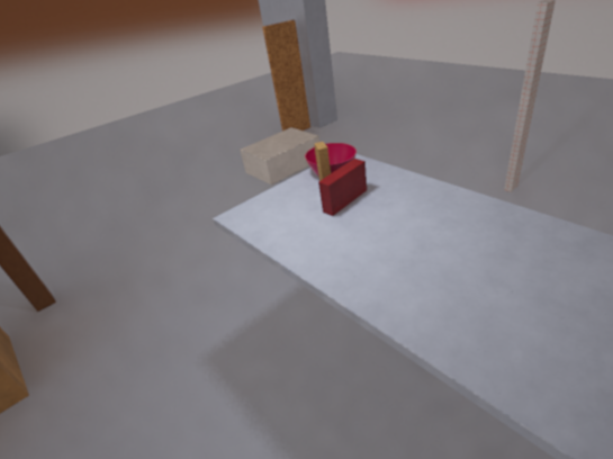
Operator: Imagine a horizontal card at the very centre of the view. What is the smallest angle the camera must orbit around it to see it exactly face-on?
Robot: 55 degrees
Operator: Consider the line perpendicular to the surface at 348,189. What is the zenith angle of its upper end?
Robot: 90 degrees
